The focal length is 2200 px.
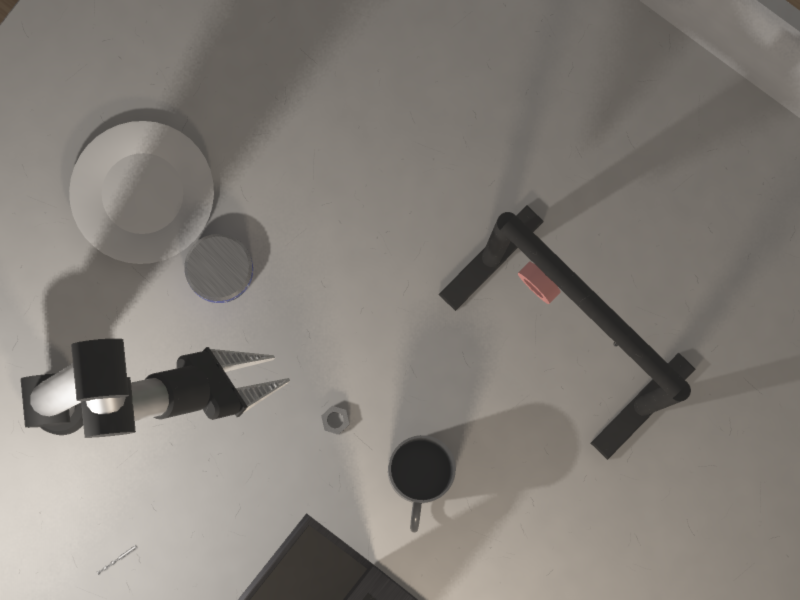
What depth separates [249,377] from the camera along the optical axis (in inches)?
109.26

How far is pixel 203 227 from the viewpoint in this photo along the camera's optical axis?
2.778 metres

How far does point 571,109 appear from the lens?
281.6 cm

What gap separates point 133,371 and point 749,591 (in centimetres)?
82.1

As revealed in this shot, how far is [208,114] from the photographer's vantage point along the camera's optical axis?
2808 mm

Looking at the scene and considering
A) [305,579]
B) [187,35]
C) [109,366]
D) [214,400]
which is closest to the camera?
[109,366]

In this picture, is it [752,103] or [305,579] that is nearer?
[305,579]

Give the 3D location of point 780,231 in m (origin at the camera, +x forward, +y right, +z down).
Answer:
(2.804, 0.485, -0.087)

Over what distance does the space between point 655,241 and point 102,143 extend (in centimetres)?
71.3

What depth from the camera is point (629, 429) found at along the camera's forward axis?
2764 millimetres

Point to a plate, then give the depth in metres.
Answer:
[141, 192], 2.793 metres

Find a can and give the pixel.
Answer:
[218,268]

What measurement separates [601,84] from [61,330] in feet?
2.477

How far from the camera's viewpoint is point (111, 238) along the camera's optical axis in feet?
9.118

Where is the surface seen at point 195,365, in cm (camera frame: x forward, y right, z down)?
(243.0, -22.6, 7.2)

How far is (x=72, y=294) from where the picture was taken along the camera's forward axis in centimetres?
278.2

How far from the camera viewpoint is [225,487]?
276.1 centimetres

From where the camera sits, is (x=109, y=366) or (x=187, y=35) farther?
(x=187, y=35)

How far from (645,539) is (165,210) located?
0.734m
